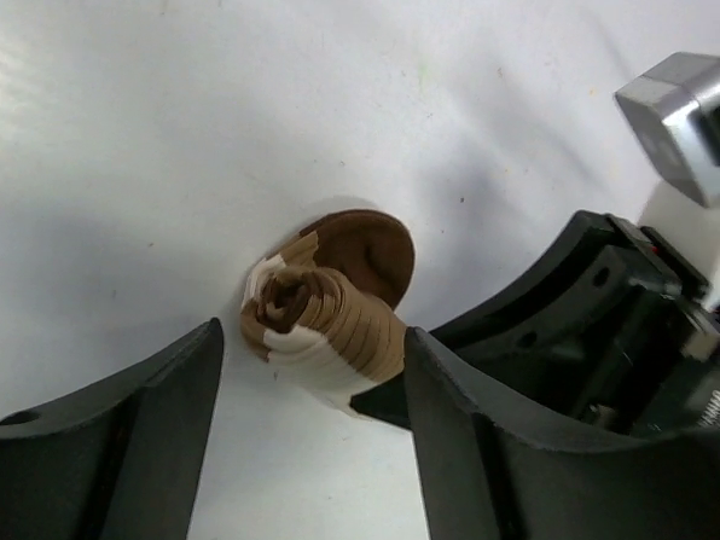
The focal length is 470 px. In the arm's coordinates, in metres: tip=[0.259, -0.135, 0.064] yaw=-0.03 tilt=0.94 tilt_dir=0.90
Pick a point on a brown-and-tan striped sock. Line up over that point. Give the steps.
Brown-and-tan striped sock: pixel (318, 318)
Going straight down, the gripper lands at: (262, 314)
Error right in the picture ≈ 0.012 m
Error up in the picture ≈ 0.000 m
Picture right, in the arm's axes = (cos(yaw), sin(yaw)) = (cos(-0.03), sin(-0.03)) = (1.000, -0.030)
Picture up, in the arm's axes = (-sin(yaw), cos(yaw)) = (0.030, 1.000)
Move = error right × picture right + error up × picture up = 0.012 × (1.000, -0.030) + 0.000 × (0.030, 1.000) = (0.012, 0.000) m
Target = tip + move = (0.259, -0.135) + (0.012, 0.000) = (0.271, -0.135) m
Length of the move = √(0.012² + 0.000²) = 0.012 m
Lined up before moving (within 0.02 m)? 0.012 < 0.02, so yes
